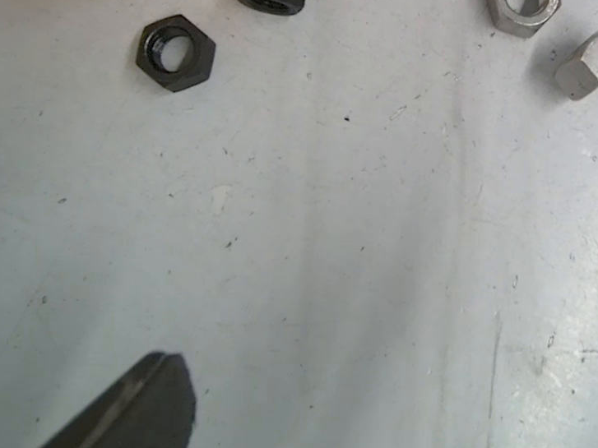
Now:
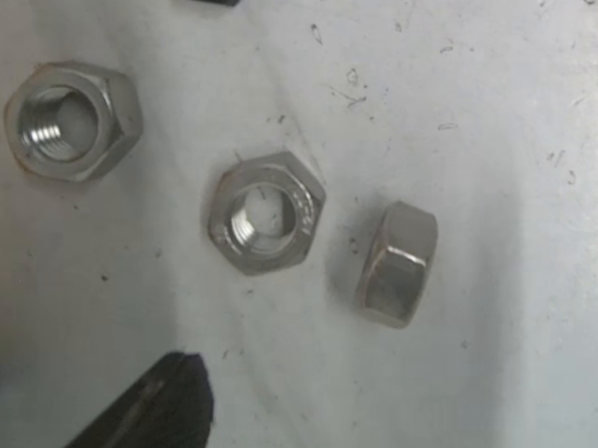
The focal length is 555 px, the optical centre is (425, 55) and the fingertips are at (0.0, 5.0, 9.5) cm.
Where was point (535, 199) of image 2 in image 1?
out of view
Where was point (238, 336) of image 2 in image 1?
[459, 68]
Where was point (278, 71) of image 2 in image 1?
out of view
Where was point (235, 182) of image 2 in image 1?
out of view
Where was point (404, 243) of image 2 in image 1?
[593, 59]
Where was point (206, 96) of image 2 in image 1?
out of view
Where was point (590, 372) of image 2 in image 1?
out of view
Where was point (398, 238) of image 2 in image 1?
[591, 55]
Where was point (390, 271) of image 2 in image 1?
[576, 71]
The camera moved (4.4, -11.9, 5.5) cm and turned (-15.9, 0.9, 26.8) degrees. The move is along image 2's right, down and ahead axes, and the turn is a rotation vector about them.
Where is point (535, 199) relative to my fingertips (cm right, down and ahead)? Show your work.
Same point in image 1: out of view, so can't triangulate
Depth by eye ≈ 14.4 cm
Right of the camera ≈ 2.8 cm
Down from the camera ≈ 3.5 cm
Offset = (right, down, depth) − fingertips = (2.8, 3.5, 14.4) − (0.0, 5.0, 9.5) = (2.8, -1.5, 4.9) cm
Is that point where the fingertips would close? no
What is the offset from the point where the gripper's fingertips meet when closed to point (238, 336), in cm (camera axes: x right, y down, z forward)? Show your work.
Same point in image 1: (459, 68)
Lens distortion: small
With the camera's turn undone = (459, 68) rotated by (15.9, -0.9, -26.8) degrees = (417, -99)
Disparity in y = -99 − 336 = -435 px
Pixels from centre = -99 − 55 = -154 px
Depth = (focal length × move down − pixels from centre × move ahead) ÷ disparity = (555 × (-11.9) − (-154) × 5.5) ÷ (-435) = (-6604.5 − (-847)) ÷ (-435) = -5757.5 ÷ (-435) = 13.2 cm
Right of the camera ≈ -4.5 cm
Down from the camera ≈ 6.3 cm
Offset = (right, down, depth) − fingertips = (-4.5, 6.3, 13.2) − (0.0, 5.0, 9.5) = (-4.5, 1.3, 3.7) cm
Is that point where the fingertips would close? no
